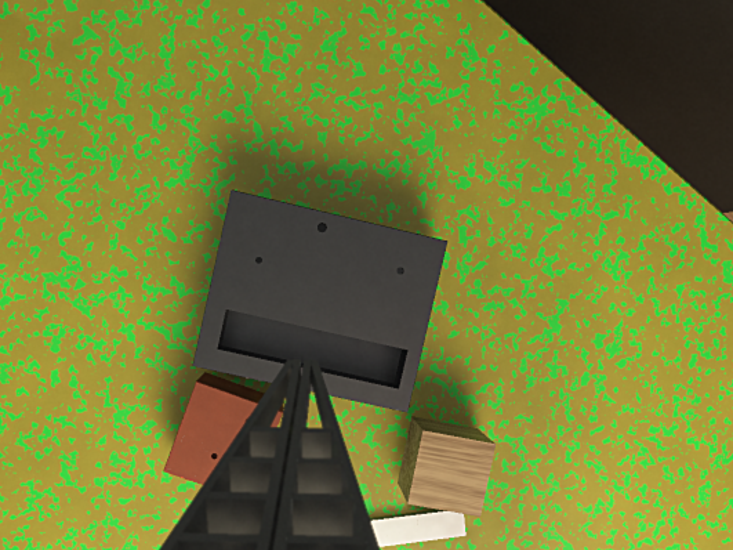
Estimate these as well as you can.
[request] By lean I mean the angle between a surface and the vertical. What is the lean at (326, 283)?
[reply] 90°.
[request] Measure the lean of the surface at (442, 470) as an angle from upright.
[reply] 90°.
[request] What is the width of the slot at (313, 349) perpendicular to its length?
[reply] 2.7 cm.
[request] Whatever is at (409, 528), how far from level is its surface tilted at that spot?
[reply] 0°.
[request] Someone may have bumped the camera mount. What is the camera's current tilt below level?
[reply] 85°.
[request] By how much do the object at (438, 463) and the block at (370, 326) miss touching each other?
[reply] 1.5 cm.
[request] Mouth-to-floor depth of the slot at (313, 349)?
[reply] 2.6 cm.
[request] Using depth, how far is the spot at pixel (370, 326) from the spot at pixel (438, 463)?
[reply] 10.2 cm.
